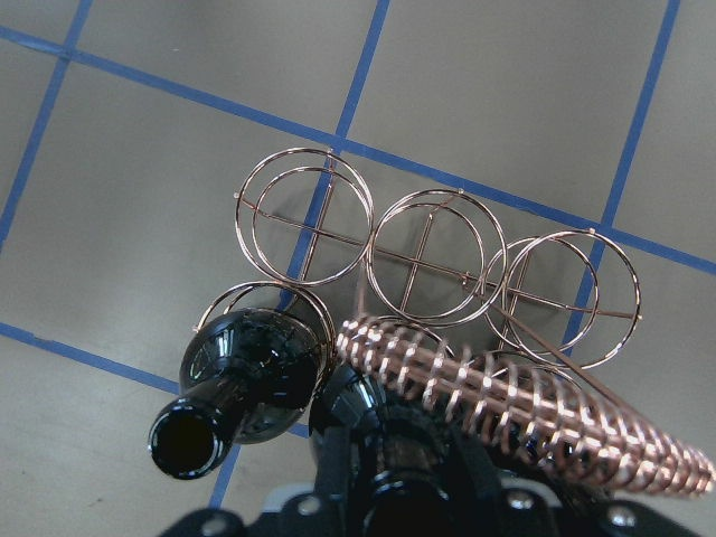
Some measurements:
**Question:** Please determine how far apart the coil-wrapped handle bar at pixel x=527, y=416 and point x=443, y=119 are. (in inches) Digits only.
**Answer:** 14.5

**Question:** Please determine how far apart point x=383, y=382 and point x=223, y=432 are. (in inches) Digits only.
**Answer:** 3.6

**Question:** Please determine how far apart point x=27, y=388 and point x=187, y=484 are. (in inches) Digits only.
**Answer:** 6.2

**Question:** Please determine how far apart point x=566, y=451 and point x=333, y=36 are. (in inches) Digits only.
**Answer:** 16.1

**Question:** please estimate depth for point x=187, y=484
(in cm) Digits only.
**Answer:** 43.6

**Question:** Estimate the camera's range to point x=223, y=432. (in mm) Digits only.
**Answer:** 181

